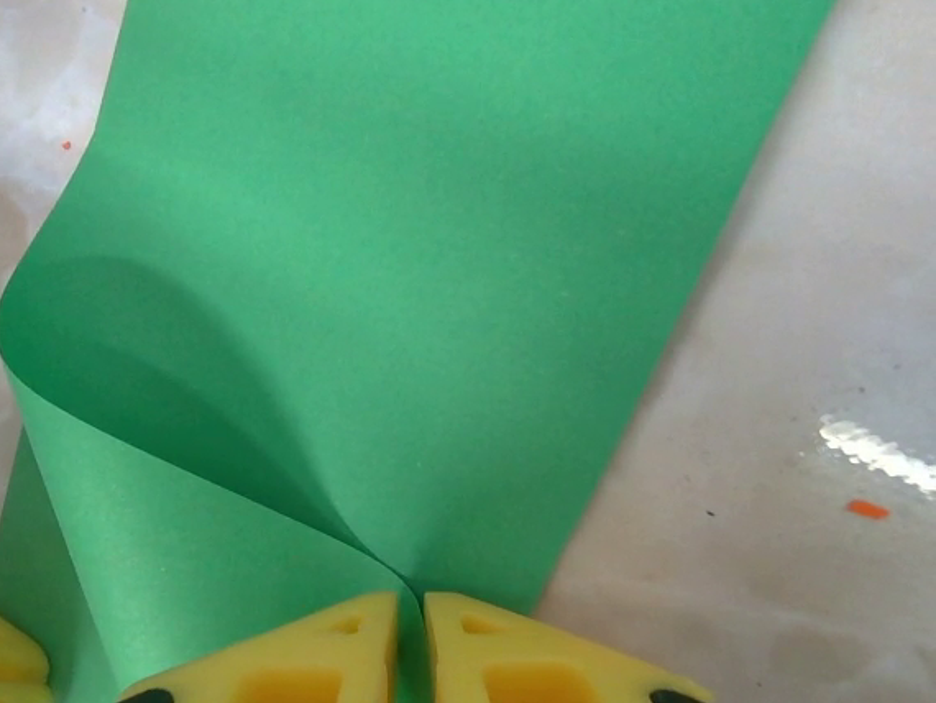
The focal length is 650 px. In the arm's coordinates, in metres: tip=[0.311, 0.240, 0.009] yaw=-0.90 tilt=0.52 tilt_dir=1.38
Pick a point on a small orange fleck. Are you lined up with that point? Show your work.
Small orange fleck: at (867, 510)
Going straight down, the gripper lands at: (415, 621)
Gap right in the picture ≈ 0.055 m
Gap up in the picture ≈ 0.021 m
Picture right, in the arm's axes = (cos(yaw), sin(yaw)) = (cos(-0.90), sin(-0.90)) = (0.622, -0.783)
Picture up, in the arm's axes = (-sin(yaw), cos(yaw)) = (0.783, 0.622)
Move = gap right × picture right + gap up × picture up = 0.055 × (0.622, -0.783) + 0.021 × (0.783, 0.622) = (0.051, -0.030) m
Goal = tip + move = (0.311, 0.240) + (0.051, -0.030) = (0.362, 0.210) m
Distance to move = √(0.051² + (-0.030)²) = 0.059 m
Lined up (within 0.02 m)? 0.059 ≥ 0.02, so no
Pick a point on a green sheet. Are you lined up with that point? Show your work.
Green sheet: at (350, 289)
Going straight down, the gripper lands at: (415, 621)
Gap right in the picture ≈ -0.008 m
Gap up in the picture ≈ 0.047 m
Picture right, in the arm's axes = (cos(yaw), sin(yaw)) = (cos(-0.90), sin(-0.90)) = (0.622, -0.783)
Picture up, in the arm's axes = (-sin(yaw), cos(yaw)) = (0.783, 0.622)
Move = gap right × picture right + gap up × picture up = -0.008 × (0.622, -0.783) + 0.047 × (0.783, 0.622) = (0.032, 0.035) m
Goal = tip + move = (0.311, 0.240) + (0.032, 0.035) = (0.343, 0.275) m
Distance to move = √(0.032² + 0.035²) = 0.047 m
Lined up (within 0.02 m)? 0.047 ≥ 0.02, so no
